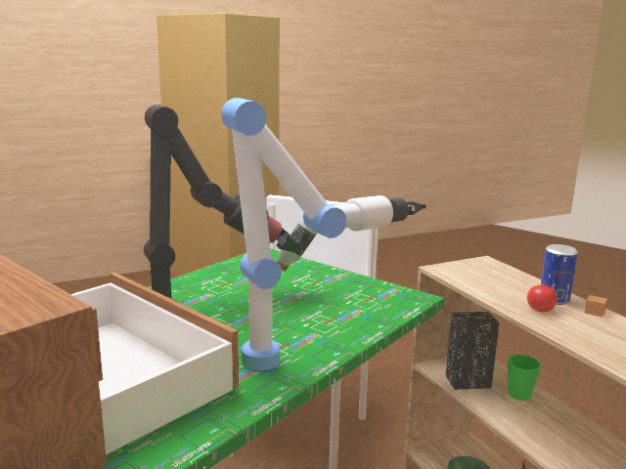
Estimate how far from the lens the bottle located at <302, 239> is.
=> 138 centimeters
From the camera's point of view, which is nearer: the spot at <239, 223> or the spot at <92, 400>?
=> the spot at <92, 400>
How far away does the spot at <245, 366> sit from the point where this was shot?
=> 111 centimeters
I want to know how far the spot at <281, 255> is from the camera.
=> 140 centimeters
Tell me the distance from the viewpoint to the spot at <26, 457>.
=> 75 centimeters
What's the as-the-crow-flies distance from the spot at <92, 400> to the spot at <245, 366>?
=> 35 centimeters
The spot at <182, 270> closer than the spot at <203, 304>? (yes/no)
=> no
